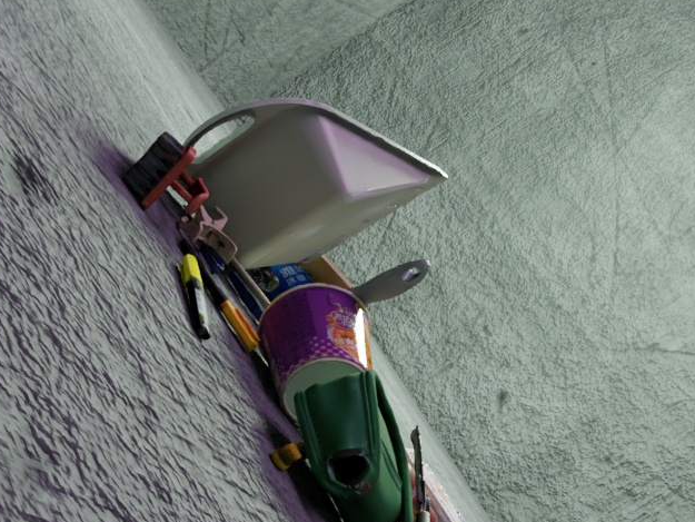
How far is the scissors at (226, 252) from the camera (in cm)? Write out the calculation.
Opposite edges: (183, 216), (268, 305)
True size parallel to the image plane ≈ 13.1 cm
Apparent size = sqrt((268 - 183)^2 + (305 - 216)^2) = 123 px
Focal length ≈ 1020 px
Depth = focal length * true size / apparent size = 1020 * 13.1 / 123 = 108.6 cm
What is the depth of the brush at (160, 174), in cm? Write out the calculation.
Opposite edges: (194, 147), (138, 205)
True size parallel to the image plane ≈ 7.5 cm
Apparent size = sqrt((194 - 138)^2 + (205 - 147)^2) = 81 px
Depth = focal length * true size / apparent size = 1020 * 7.5 / 81 = 94.4 cm
